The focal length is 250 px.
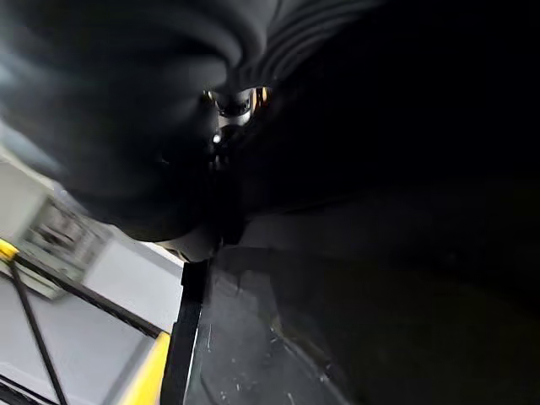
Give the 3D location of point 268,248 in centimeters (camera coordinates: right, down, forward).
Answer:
(0.2, 1.2, 8.4)

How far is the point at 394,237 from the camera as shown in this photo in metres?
0.051

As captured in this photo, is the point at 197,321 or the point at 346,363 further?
the point at 197,321

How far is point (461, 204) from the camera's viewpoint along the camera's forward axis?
1.66 inches

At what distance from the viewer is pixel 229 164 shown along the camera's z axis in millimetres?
90

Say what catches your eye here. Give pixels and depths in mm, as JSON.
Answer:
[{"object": "dark housing", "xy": [404, 169], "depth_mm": 47}]

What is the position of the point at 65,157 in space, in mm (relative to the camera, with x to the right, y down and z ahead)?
(-39, -11, 50)

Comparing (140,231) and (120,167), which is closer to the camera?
(120,167)

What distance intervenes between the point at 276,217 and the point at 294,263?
0.017 metres

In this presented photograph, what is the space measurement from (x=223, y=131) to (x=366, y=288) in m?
0.086

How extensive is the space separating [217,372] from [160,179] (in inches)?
3.60

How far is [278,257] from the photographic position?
0.263 ft

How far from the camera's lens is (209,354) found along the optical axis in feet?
0.387

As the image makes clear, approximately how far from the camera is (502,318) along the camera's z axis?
3.5 cm

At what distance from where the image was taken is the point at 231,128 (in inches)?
4.83

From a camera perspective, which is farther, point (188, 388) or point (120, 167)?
point (188, 388)

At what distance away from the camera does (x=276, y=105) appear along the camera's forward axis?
0.203 feet

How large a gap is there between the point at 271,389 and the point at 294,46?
8.7cm
